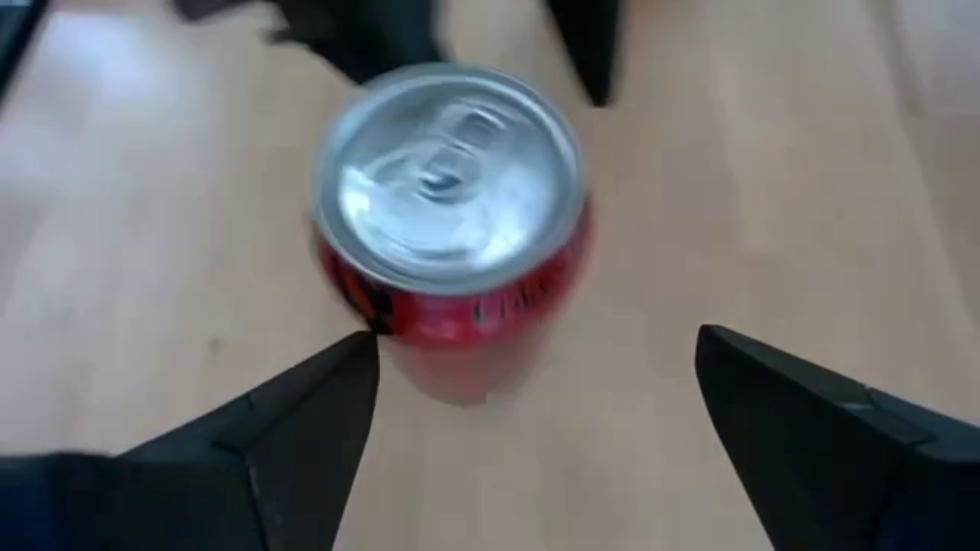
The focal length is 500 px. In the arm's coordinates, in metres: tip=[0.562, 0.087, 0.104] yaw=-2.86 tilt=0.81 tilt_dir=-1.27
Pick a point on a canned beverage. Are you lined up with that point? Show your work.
Canned beverage: pixel (454, 224)
Going straight down, the gripper lands at: (521, 430)
Error right in the image ~ -0.017 m
Error up in the image ~ 0.023 m
Image right, in the arm's axes = (cos(yaw), sin(yaw)) = (cos(-2.86), sin(-2.86)) = (-0.961, -0.278)
Image up, in the arm's axes = (-sin(yaw), cos(yaw)) = (0.278, -0.961)
Move = error right * image right + error up * image up = -0.017 * (-0.961, -0.278) + 0.023 * (0.278, -0.961) = (0.023, -0.017) m
New position = tip + move = (0.562, 0.087) + (0.023, -0.017) = (0.585, 0.070) m
Length of the move = sqrt(0.023**2 + (-0.017)**2) = 0.029 m
Lined up (within 0.02 m)? 0.029 >= 0.02, so no
